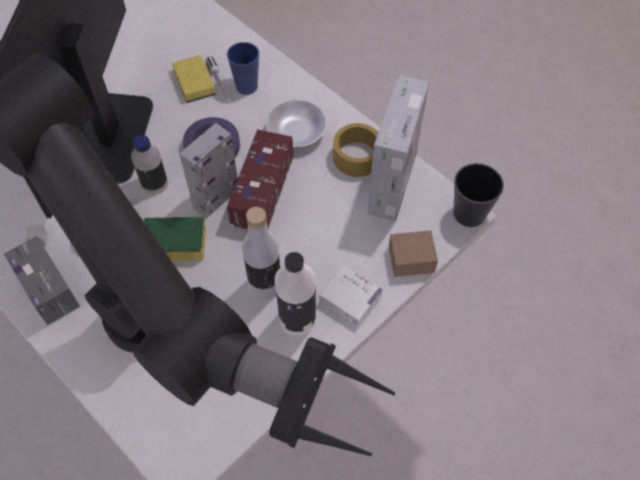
Of the point at <117, 113> and the point at <25, 286>, the one farther from the camera is the point at <117, 113>.
The vector from the bottle at pixel <149, 166> to the box at pixel <210, 169> has a length of 0.13m.
Between the box at pixel <210, 169> and the point at <1, 458>, the nearer to the camera turns out to be the box at pixel <210, 169>.
Seen from the camera, the point at <231, 241> lies at a depth of 1.42m.
